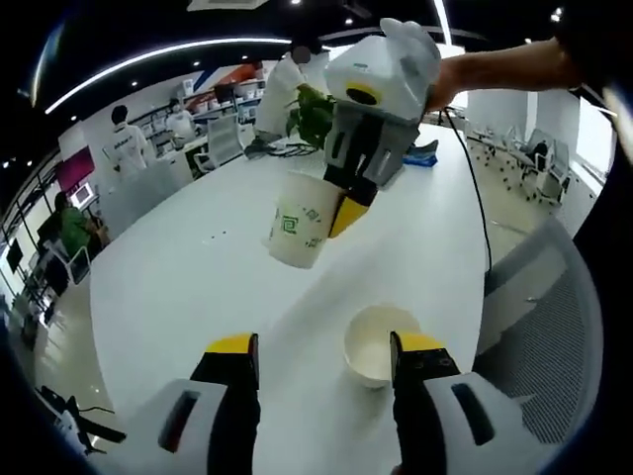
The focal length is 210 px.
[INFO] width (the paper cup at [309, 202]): 2.1 in
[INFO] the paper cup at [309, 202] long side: 3.4 in
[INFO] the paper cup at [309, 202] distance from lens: 7.4 in
